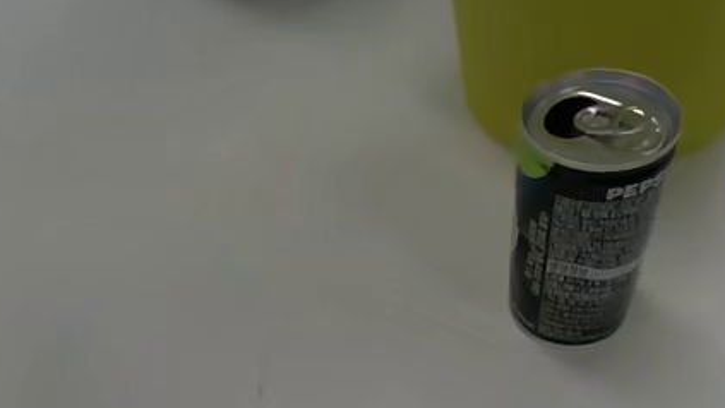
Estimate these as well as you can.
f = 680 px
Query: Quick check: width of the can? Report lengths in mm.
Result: 47 mm wide.
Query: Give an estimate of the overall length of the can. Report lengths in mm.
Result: It's about 108 mm long.
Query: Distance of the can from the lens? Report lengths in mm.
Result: Approximately 210 mm.
